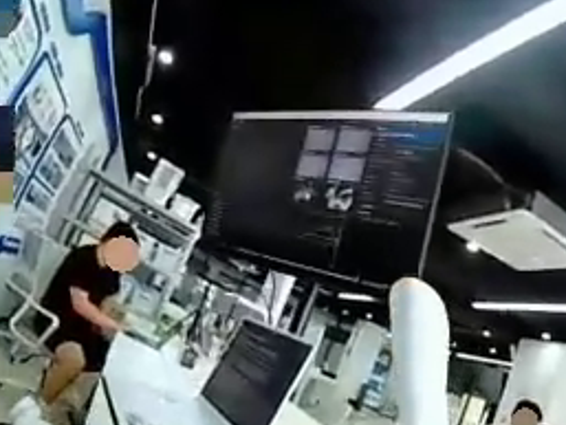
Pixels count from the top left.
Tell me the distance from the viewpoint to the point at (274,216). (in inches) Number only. 40.0
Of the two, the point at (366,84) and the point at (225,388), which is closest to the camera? point at (225,388)
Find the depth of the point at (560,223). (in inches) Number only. 116.0
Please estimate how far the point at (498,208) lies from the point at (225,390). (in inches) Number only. 109.1
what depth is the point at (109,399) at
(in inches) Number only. 31.5
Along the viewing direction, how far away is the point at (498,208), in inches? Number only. 122.9
